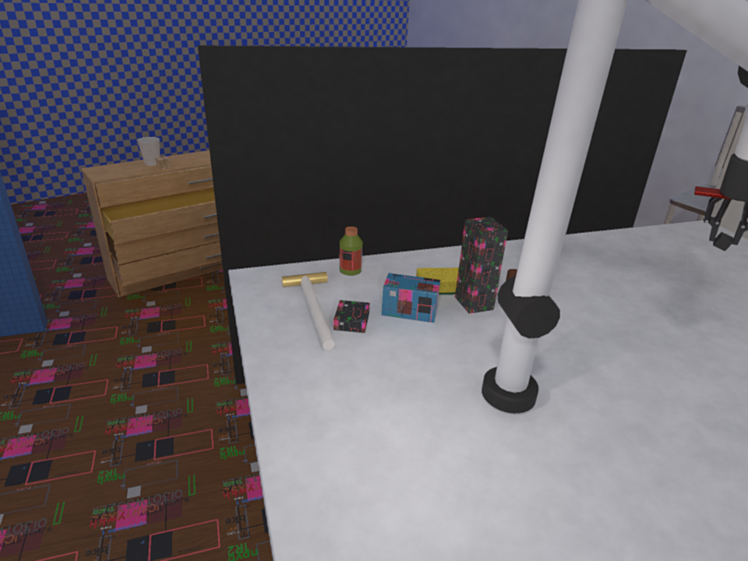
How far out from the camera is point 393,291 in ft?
3.866

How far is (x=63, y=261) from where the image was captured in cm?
269.4

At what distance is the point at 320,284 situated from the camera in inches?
52.32

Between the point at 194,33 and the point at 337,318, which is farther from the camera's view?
the point at 194,33

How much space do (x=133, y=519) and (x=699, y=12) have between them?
64.93 inches

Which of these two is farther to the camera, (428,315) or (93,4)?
(93,4)

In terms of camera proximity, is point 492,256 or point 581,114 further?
point 492,256

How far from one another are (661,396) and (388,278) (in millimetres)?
593

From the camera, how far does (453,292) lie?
4.289 ft

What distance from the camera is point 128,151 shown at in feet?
11.721

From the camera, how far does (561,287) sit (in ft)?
4.478

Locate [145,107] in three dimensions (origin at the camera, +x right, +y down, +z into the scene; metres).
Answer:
(-1.507, -1.137, 3.520)

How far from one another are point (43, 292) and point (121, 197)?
0.635 meters

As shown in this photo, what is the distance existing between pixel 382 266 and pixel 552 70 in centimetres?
89.0

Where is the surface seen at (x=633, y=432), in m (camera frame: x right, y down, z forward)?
(0.451, 0.264, 0.929)

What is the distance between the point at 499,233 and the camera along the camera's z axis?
1150 mm

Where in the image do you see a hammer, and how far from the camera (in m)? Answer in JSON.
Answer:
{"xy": [312, 302], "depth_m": 1.206}

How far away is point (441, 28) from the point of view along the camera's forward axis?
4187mm
